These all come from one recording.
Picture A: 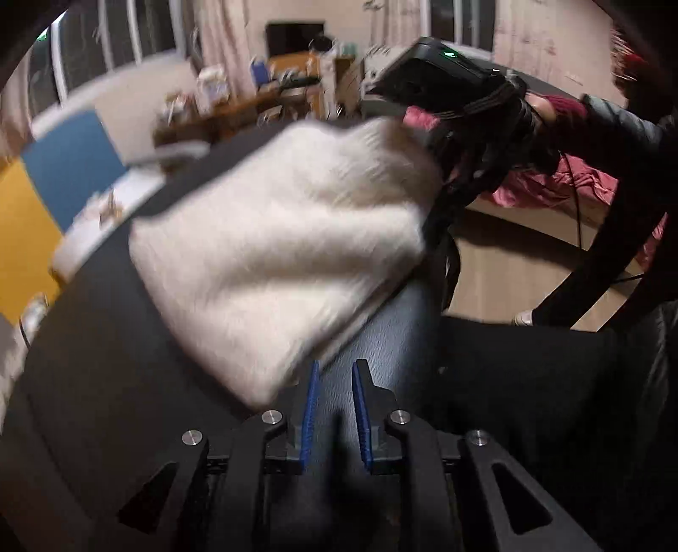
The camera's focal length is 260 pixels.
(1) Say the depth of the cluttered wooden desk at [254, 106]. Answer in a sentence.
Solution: That's 38.8 inches.
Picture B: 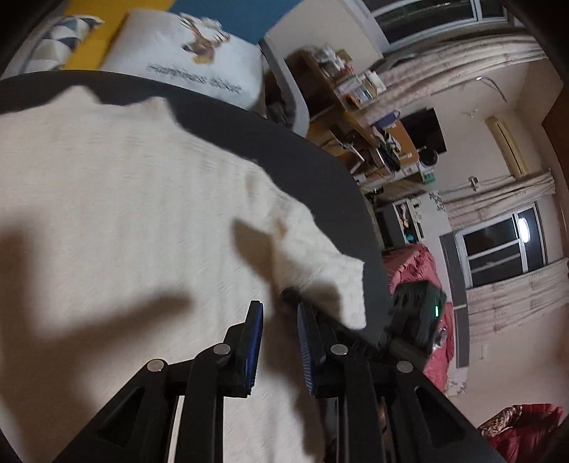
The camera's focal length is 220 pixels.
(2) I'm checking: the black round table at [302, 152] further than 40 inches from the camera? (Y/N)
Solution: N
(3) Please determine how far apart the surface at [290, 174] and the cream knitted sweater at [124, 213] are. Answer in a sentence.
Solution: The distance is about 10.2 inches.
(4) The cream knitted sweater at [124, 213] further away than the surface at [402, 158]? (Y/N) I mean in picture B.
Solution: N
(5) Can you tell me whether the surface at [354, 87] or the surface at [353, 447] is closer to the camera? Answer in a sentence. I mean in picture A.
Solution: The surface at [353, 447] is nearer.
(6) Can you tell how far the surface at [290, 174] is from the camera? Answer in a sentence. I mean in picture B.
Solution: The depth is 13.2 inches.
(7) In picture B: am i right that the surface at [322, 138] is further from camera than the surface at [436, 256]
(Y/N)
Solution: N
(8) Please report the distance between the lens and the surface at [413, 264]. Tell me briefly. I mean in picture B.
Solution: 48.1 inches.
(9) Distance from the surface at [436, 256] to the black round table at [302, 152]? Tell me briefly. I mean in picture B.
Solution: Roughly 102.2 inches.
